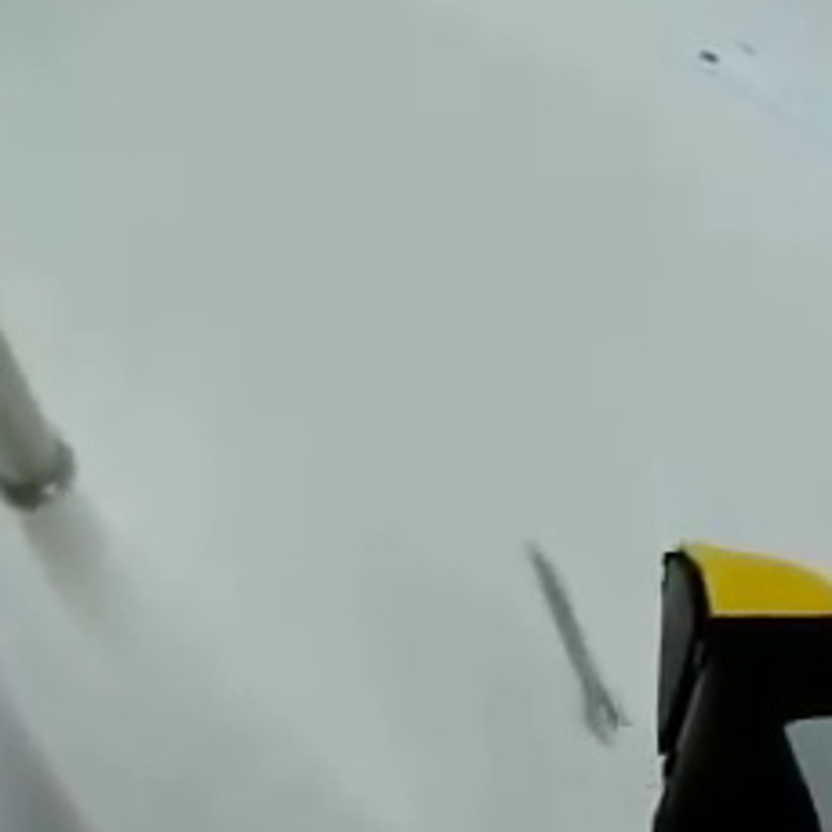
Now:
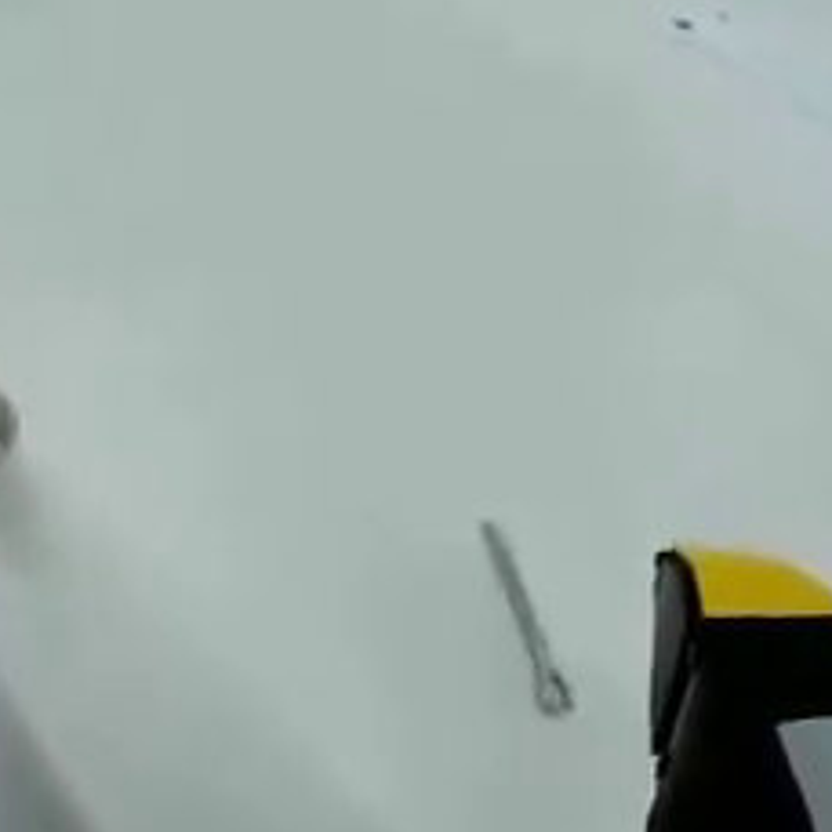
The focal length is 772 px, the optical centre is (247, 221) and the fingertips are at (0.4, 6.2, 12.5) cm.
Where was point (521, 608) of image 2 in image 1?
[568, 631]
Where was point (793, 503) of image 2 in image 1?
[808, 514]
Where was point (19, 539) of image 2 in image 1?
[77, 577]
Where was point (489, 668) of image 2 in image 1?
[522, 693]
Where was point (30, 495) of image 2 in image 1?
[88, 535]
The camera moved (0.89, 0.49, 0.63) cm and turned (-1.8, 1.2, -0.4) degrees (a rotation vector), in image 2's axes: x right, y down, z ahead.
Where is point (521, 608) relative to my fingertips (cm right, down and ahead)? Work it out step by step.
Same point in image 1: (568, 631)
Lens distortion: too large to triangulate
Estimated depth ≈ 15.9 cm
Right of the camera ≈ 6.5 cm
Down from the camera ≈ 9.2 cm
From the fingertips = (right, down, depth) - fingertips = (6.5, 9.2, 15.9) - (0.4, 6.2, 12.5) = (6.1, 3.0, 3.4) cm
Between the fingers? no
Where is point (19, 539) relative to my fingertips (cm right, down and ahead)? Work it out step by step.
Same point in image 1: (77, 577)
Lens distortion: too large to triangulate
Estimated depth ≈ 18.2 cm
Right of the camera ≈ -5.9 cm
Down from the camera ≈ 8.3 cm
From the fingertips = (right, down, depth) - fingertips = (-5.9, 8.3, 18.2) - (0.4, 6.2, 12.5) = (-6.3, 2.1, 5.7) cm
Between the fingers? no
